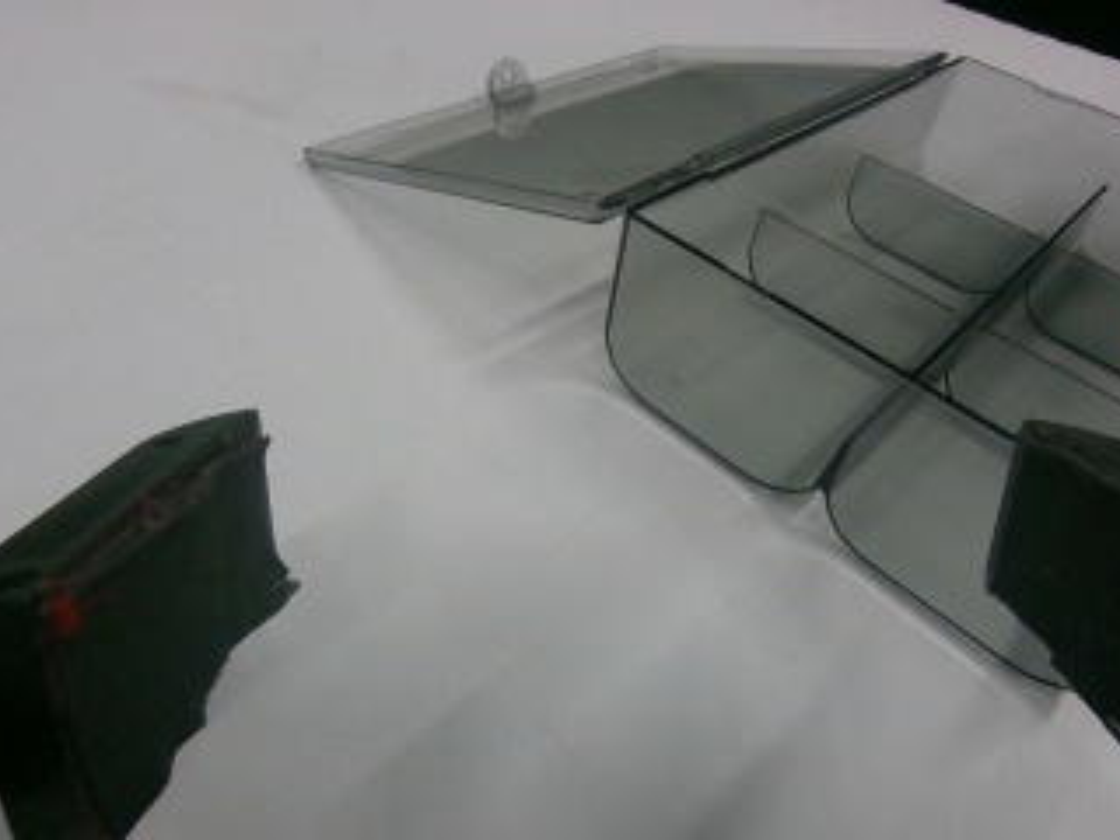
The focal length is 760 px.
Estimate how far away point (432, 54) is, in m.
0.317
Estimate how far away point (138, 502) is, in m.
0.069
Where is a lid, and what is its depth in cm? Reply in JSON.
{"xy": [568, 148], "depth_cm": 26.7}
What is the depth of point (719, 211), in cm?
18.7
